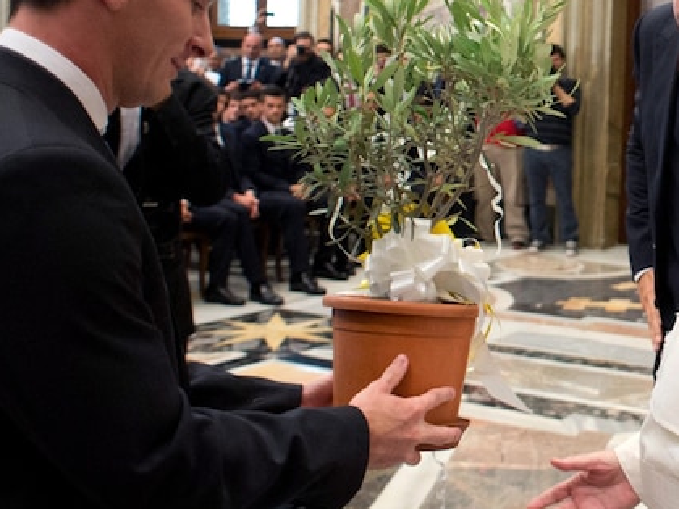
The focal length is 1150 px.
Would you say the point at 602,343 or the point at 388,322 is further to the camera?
the point at 602,343

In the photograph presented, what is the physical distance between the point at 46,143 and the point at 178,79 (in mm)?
2781

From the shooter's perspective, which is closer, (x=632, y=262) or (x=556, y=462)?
(x=556, y=462)

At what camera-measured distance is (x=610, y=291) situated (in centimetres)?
814

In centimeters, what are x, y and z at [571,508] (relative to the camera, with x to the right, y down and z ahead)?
(37, 41, 182)

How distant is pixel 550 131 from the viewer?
33.7 ft

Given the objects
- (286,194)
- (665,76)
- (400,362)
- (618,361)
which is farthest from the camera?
(286,194)

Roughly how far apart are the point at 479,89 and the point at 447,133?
9 centimetres

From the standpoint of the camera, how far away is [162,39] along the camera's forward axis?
1362 millimetres

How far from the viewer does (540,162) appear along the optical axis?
34.1 ft

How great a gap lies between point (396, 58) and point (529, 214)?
370 inches

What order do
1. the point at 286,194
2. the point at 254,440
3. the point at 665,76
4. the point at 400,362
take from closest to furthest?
the point at 254,440 < the point at 400,362 < the point at 665,76 < the point at 286,194

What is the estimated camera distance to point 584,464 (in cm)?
178

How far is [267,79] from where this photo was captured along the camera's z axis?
1042 cm

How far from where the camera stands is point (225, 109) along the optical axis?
8617 millimetres

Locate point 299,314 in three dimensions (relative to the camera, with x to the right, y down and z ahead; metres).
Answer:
(-0.24, 0.37, 7.07)

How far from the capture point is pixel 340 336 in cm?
169

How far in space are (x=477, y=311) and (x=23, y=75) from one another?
723 mm

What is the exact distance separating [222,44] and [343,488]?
12105 mm

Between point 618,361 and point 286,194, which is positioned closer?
point 618,361

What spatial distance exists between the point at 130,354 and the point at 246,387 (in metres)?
0.63

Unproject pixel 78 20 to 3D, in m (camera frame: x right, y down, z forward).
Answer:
(-0.29, -0.26, 1.31)

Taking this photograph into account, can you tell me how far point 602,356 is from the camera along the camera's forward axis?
5.85m
